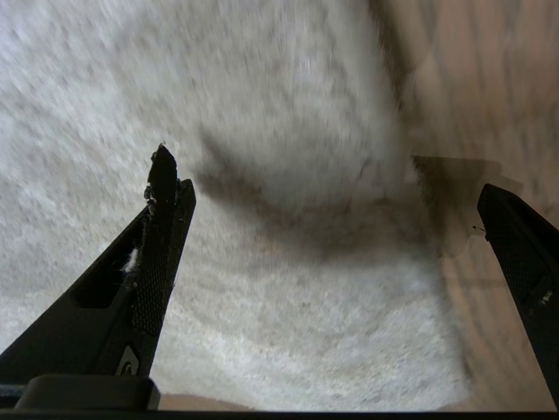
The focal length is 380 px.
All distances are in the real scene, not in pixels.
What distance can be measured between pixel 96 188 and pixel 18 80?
0.053 metres

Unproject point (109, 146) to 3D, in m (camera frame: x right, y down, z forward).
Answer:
(-0.071, -0.027, 0.168)

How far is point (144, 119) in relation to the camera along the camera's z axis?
157 millimetres

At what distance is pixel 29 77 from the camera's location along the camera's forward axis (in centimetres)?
15.0

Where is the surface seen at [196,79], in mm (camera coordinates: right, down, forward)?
(-30, -47, 142)

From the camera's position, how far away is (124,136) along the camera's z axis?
164 mm

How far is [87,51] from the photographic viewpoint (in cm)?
14.1

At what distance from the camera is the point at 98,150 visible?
0.170m

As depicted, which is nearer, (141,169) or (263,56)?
(263,56)

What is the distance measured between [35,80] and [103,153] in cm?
3.5

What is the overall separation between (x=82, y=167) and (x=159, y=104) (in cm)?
5.4

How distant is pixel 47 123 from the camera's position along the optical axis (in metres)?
0.164

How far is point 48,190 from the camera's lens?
189 millimetres

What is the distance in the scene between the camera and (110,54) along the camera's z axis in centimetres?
14.0

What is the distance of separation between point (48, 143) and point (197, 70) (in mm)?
78

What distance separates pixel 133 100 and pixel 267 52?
57 millimetres

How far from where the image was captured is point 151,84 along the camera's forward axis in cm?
14.6

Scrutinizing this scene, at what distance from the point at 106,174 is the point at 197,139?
52 millimetres

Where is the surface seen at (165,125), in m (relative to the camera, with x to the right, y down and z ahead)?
(-0.045, -0.034, 0.157)
